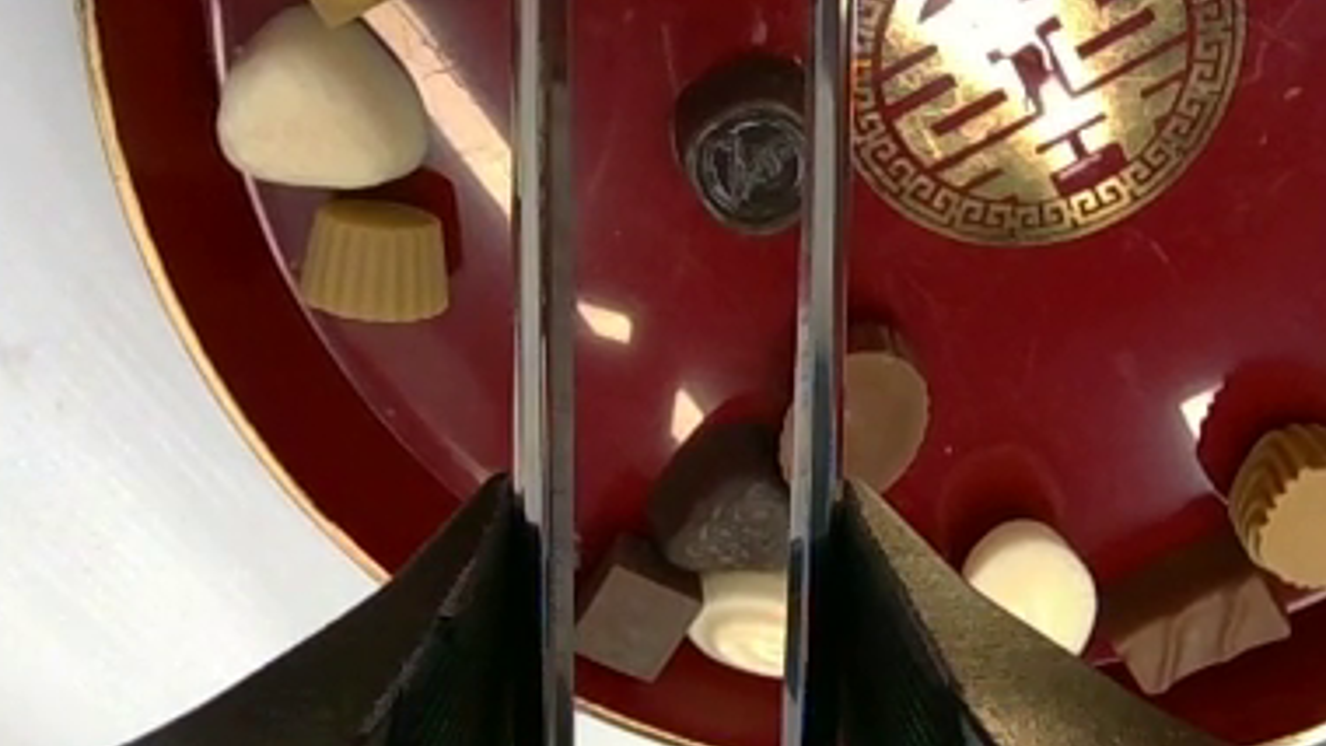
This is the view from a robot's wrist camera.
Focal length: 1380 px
> Hey, quick one: which is bigger in the real world, the white chocolate at column 320, row 103 or the gold emblem at column 1047, row 26?
the gold emblem
> For the white chocolate at column 320, row 103, the stationary target, which direction must the gold emblem at column 1047, row 26 be moved horizontally in the image?
left
